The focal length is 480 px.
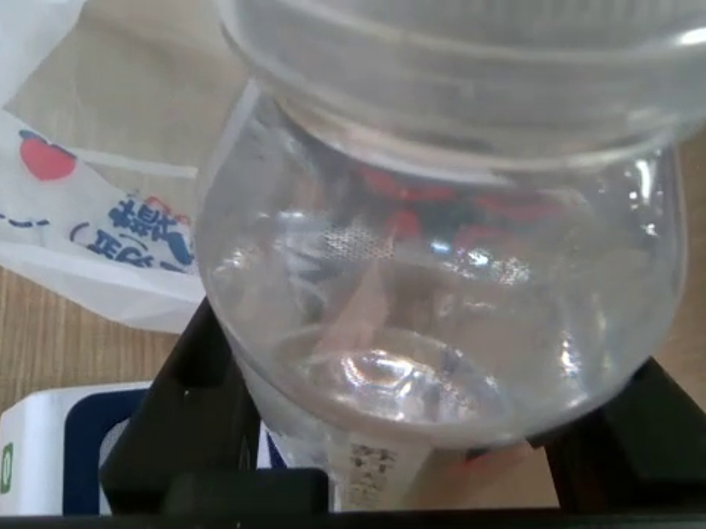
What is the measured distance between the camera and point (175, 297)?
21.7 cm

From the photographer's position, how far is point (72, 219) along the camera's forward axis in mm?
261

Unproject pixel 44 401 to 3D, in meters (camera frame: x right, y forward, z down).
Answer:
(-0.138, 0.210, 0.062)

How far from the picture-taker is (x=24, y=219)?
0.637 feet

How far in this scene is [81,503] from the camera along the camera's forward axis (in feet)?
0.661

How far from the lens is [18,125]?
262mm

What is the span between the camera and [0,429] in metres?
0.213

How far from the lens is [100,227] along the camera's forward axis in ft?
0.885

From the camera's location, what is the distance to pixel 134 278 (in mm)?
203

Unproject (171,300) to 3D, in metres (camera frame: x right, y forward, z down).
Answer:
(-0.083, 0.217, 0.016)
